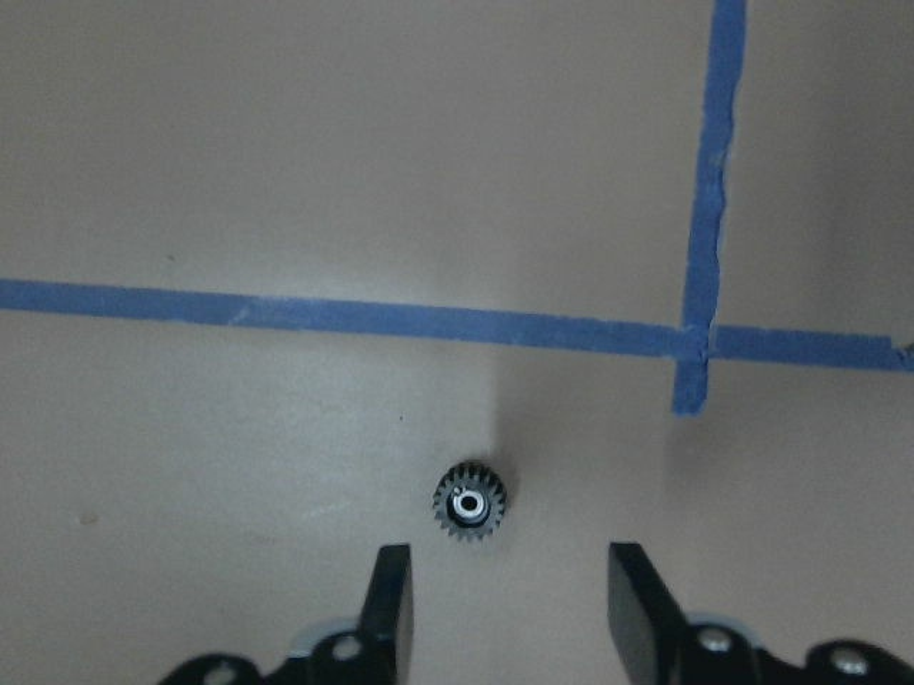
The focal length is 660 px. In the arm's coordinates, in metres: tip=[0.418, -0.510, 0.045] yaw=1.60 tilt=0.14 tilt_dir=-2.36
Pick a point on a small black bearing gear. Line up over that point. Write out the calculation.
Small black bearing gear: at (471, 498)
Spot straight below the gripper: (514, 524)
Offset right in the image ≈ -0.013 m
Offset up in the image ≈ 0.009 m
Image right, in the arm's axes = (cos(yaw), sin(yaw)) = (cos(1.60), sin(1.60)) = (-0.029, 1.000)
Image up, in the arm's axes = (-sin(yaw), cos(yaw)) = (-1.000, -0.029)
Move = offset right × image right + offset up × image up = -0.013 × (-0.029, 1.000) + 0.009 × (-1.000, -0.029) = (-0.009, -0.013) m
New position = tip + move = (0.418, -0.510) + (-0.009, -0.013) = (0.409, -0.523) m
Length of the move = √((-0.009)² + (-0.013)²) = 0.016 m
Lined up already (within 0.02 m)? 0.016 < 0.02, so yes
